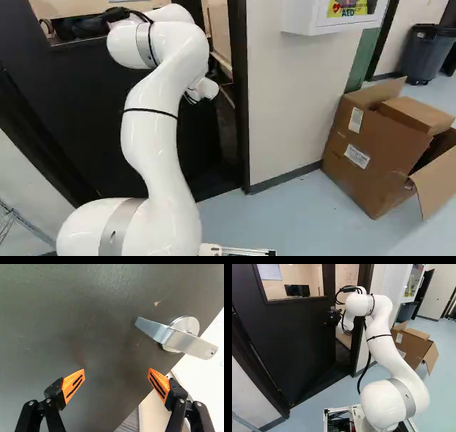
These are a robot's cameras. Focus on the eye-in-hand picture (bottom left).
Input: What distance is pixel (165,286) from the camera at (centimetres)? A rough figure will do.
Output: Maybe 13 centimetres.
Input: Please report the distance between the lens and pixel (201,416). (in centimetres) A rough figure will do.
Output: It's roughly 8 centimetres from the lens.
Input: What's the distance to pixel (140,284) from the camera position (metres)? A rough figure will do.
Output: Somewhere near 0.12 metres.
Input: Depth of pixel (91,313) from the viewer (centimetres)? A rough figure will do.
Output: 13 centimetres, roughly.
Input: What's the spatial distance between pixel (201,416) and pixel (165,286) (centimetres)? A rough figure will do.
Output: My estimate is 17 centimetres.
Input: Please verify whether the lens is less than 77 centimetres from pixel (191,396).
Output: yes
